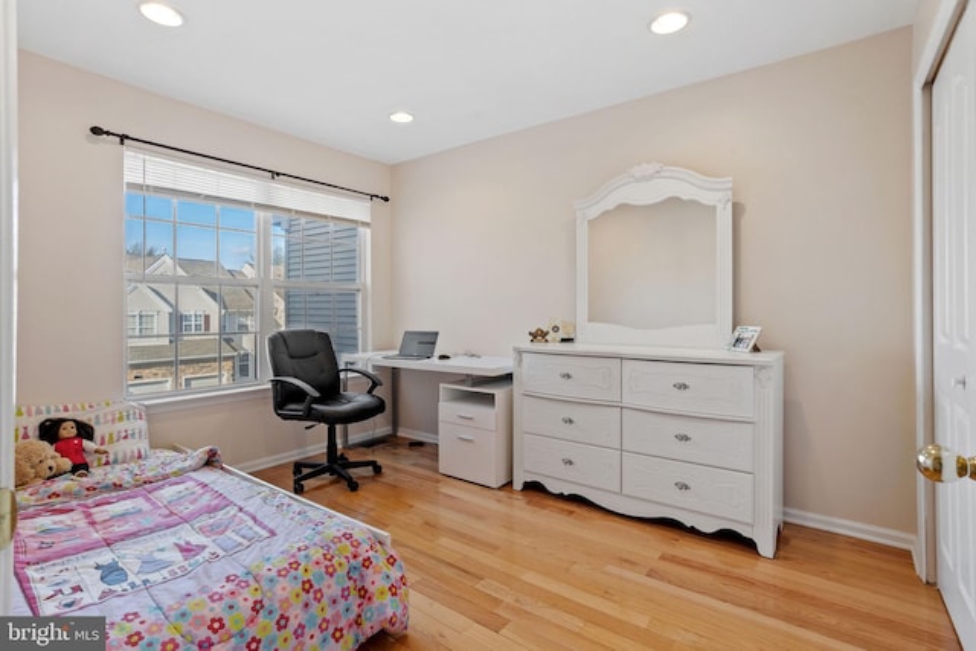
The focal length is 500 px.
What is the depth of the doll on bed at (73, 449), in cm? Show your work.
Edge pixels: (43, 419), (90, 472)
True size ~ 35.3 cm
Apparent size = sqrt((90 - 43)**2 + (472 - 419)**2) = 71 px
Distance = focal length * true size / apparent size = 500 * 35.3 / 71 = 248.6 cm
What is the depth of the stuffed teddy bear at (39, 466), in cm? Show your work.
Edge pixels: (14, 464), (71, 464)
True size ~ 26.7 cm
Apparent size = 71 - 14 = 57 px
Distance = focal length * true size / apparent size = 500 * 26.7 / 57 = 234.2 cm
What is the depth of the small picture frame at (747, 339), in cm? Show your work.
Edge pixels: (729, 349), (761, 326)
True size ~ 20.1 cm
Apparent size = sqrt((761 - 729)**2 + (349 - 326)**2) = 39 px
Distance = focal length * true size / apparent size = 500 * 20.1 / 39 = 257.7 cm
